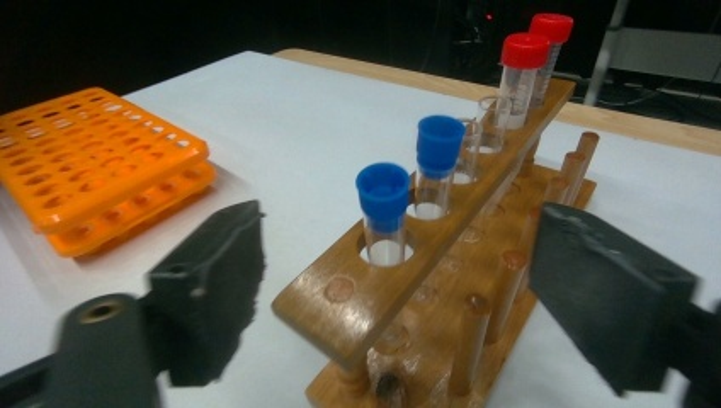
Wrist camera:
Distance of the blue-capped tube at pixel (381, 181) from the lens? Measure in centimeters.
9.8 cm
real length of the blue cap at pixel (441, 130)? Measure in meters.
0.022 m
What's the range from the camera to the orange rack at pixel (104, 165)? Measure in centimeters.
28.6 cm
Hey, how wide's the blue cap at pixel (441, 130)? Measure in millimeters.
14 mm
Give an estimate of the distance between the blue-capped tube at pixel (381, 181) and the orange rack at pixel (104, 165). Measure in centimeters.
27.9 cm
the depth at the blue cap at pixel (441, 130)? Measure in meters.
0.129 m
